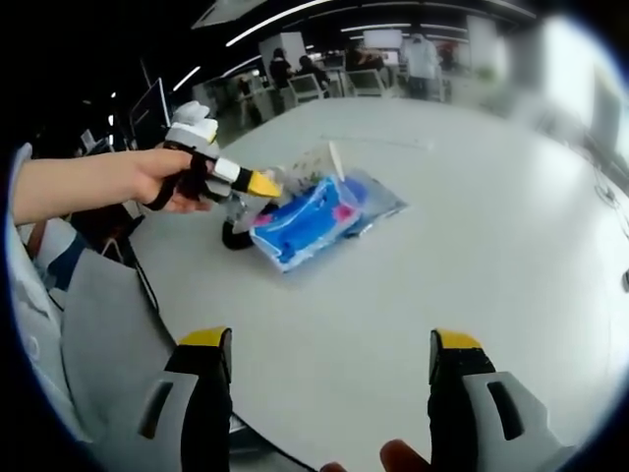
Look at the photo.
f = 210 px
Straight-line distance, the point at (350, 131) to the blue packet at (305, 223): 418 mm.
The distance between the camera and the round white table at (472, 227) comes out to 245 mm.
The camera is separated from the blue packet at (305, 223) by 261 mm.
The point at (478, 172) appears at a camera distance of 324 mm.
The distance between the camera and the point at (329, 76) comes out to 2832 mm.
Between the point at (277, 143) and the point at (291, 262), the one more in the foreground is the point at (291, 262).
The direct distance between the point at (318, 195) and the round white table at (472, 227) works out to 225 mm.
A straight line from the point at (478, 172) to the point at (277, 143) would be 567 mm long.
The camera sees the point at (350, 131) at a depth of 542 mm.
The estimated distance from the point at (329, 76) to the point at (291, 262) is 3905 mm.
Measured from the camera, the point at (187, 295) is 261 mm away.
